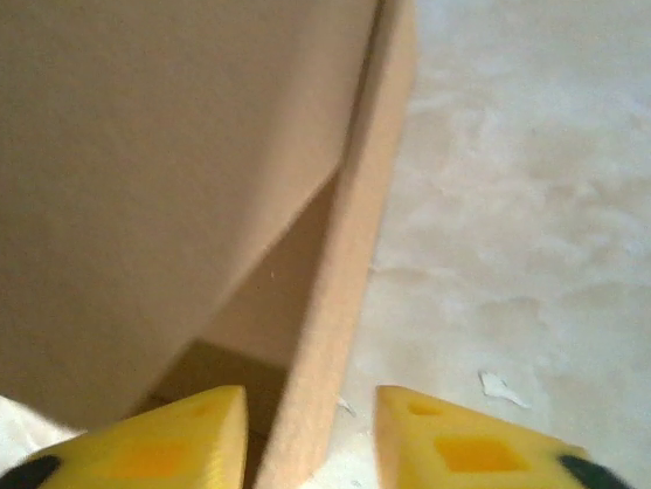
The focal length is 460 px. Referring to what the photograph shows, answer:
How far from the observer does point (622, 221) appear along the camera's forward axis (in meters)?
0.149

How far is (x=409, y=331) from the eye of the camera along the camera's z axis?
6.22 inches

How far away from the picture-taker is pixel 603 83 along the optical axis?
159 millimetres

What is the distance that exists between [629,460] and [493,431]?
9.4 centimetres

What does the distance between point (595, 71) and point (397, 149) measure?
0.072 meters

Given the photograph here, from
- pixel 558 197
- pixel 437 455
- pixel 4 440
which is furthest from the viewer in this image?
pixel 4 440

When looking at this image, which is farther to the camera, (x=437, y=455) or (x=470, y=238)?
(x=470, y=238)

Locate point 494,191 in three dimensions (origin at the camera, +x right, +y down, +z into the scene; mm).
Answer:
(58, -18, 160)

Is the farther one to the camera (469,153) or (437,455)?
(469,153)

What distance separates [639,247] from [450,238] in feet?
0.187

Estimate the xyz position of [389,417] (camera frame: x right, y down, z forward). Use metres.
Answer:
(0.012, 0.031, 0.084)

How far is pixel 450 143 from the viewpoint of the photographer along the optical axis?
0.551 feet

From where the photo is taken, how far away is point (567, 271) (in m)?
0.150

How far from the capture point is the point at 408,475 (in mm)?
73

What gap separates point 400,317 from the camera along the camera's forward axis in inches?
6.29

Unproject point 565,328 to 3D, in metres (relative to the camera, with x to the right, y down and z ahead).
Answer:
(0.075, 0.026, 0.147)

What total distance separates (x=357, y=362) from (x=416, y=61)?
114 millimetres

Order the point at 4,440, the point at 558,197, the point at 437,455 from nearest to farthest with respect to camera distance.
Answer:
the point at 437,455, the point at 558,197, the point at 4,440

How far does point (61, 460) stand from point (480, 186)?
0.144 metres

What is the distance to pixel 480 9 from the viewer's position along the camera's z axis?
0.176m

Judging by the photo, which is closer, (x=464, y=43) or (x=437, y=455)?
(x=437, y=455)

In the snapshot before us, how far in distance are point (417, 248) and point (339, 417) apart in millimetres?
64

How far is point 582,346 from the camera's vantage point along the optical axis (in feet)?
0.474
